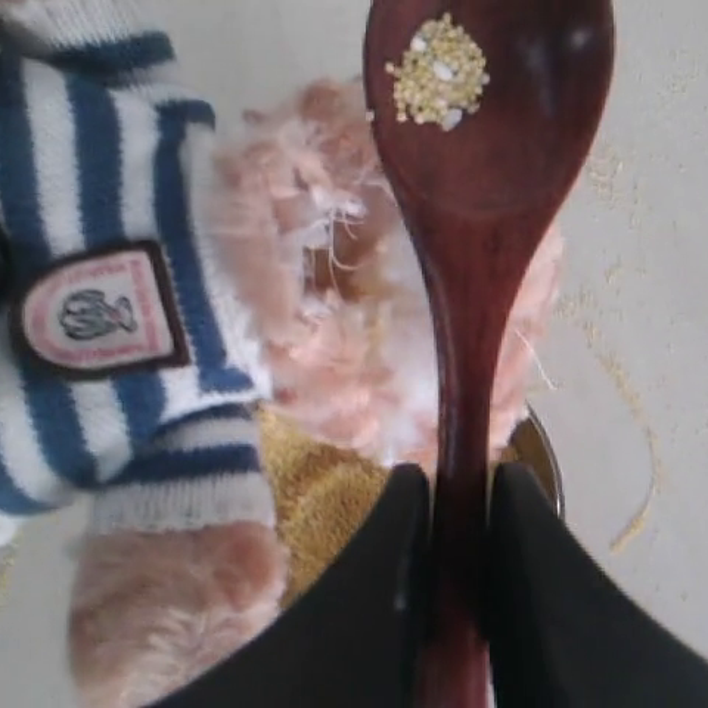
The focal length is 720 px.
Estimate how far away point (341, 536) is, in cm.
28.3
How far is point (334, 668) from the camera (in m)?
0.065
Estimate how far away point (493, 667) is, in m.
0.103
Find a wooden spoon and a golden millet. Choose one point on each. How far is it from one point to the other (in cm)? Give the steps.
Wooden spoon: pixel (481, 188), depth ≈ 10.5 cm
Golden millet: pixel (441, 77), depth ≈ 10.4 cm
Difference across the image ≈ 1.7 cm
Depth difference = 10.5 - 10.4 = 0.1 cm
Total distance = sqrt(difference across the image^2 + depth difference^2) = sqrt(1.7^2 + 0.1^2) = 1.7 cm
